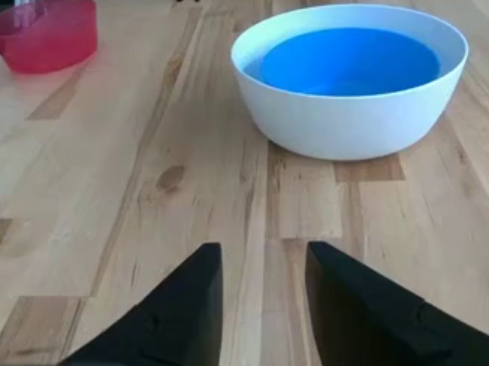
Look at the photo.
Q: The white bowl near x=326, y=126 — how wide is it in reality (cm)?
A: 13.5
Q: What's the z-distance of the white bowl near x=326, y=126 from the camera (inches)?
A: 11.8
